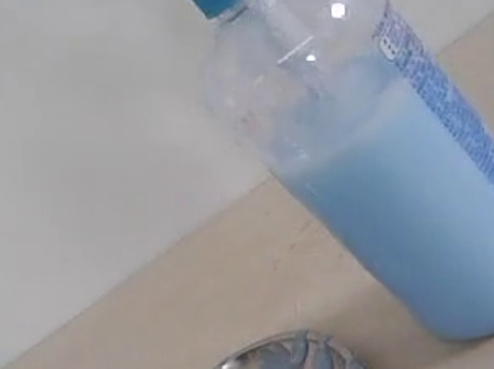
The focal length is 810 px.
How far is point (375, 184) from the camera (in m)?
0.342
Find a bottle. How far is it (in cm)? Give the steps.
Location: (324, 81)
Edges: (285, 186), (427, 50)
Apparent span = √((427 - 285)² + (186 - 50)²) = 197 px
True span ≈ 8.3 cm
Depth = focal length · true span / apparent span = 810 · 8.3 / 197 = 34.1 cm
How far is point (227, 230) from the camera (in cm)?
72.8
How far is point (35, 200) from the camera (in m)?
0.761
